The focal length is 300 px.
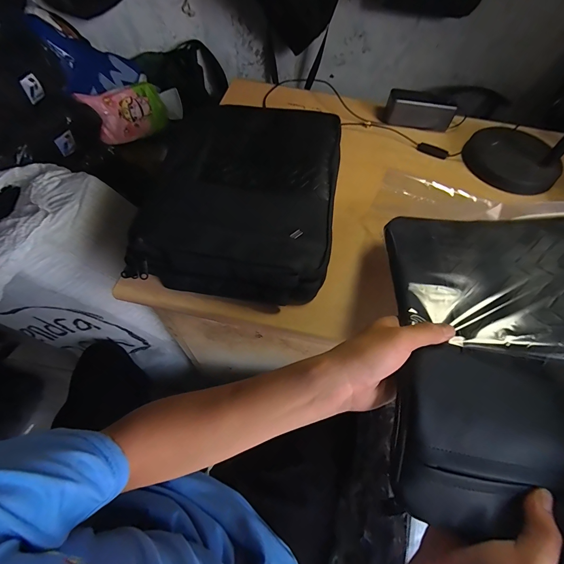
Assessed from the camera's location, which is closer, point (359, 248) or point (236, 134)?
point (359, 248)

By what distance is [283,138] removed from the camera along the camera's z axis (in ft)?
1.761

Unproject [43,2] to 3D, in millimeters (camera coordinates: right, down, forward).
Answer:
(-772, -906, 988)

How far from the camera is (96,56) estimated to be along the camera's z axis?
3.395 feet

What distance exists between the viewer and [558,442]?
251 millimetres

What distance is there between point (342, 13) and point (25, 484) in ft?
4.257

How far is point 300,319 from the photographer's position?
1.327 feet

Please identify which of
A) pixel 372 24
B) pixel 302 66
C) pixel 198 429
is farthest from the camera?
pixel 302 66

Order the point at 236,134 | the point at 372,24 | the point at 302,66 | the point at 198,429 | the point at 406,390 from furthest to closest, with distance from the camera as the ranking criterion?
the point at 302,66
the point at 372,24
the point at 236,134
the point at 198,429
the point at 406,390

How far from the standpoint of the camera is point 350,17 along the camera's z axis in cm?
97.1

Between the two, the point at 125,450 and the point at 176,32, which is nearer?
the point at 125,450

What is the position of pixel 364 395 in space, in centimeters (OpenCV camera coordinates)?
(7.0, 9.7, 26.0)

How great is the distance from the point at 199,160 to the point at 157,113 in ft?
2.636

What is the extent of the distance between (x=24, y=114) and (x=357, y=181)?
34.71 inches

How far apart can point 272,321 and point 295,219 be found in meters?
0.148

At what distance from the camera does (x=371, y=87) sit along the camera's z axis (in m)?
1.109

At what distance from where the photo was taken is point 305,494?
1.451ft

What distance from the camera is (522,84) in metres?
1.046

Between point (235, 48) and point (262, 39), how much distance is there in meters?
0.099

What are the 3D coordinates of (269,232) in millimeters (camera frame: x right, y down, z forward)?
(-17, -67, 417)

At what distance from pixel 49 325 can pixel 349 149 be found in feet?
2.396

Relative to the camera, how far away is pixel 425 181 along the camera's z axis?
54.1 cm
